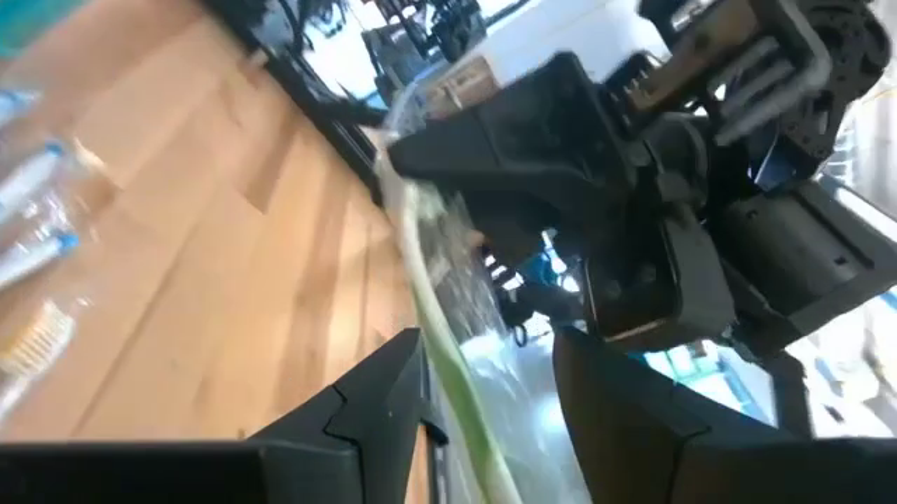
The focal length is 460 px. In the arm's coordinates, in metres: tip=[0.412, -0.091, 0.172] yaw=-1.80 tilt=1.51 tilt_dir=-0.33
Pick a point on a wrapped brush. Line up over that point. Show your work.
Wrapped brush: pixel (37, 340)
Where the gripper would land: below the picture
Gap right in the picture ≈ -0.055 m
Gap up in the picture ≈ 0.055 m
Picture right, in the arm's axes = (cos(yaw), sin(yaw)) = (cos(-1.80), sin(-1.80)) = (-0.227, -0.974)
Picture up, in the arm's axes = (-sin(yaw), cos(yaw)) = (0.974, -0.227)
Move = gap right · picture right + gap up · picture up = -0.055 · (-0.227, -0.974) + 0.055 · (0.974, -0.227) = (0.066, 0.041) m
Target = tip + move = (0.412, -0.091) + (0.066, 0.041) = (0.478, -0.050) m
Distance to move = √(0.066² + 0.041²) = 0.078 m
Lined up before moving (within 0.02 m)? 0.078 ≥ 0.02, so no
